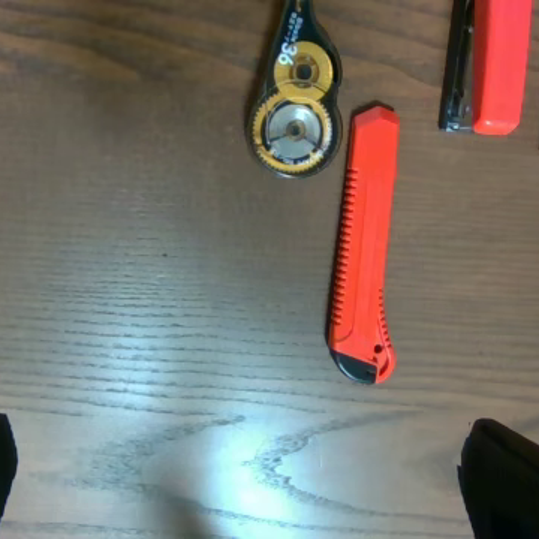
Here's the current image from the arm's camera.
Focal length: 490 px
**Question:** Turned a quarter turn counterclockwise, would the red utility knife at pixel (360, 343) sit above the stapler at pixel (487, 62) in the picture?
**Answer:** no

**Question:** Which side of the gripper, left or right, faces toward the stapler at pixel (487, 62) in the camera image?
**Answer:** right

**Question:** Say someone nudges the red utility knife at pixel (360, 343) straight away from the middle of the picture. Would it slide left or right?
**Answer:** right

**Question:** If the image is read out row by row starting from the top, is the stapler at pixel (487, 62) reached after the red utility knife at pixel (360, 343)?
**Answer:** no

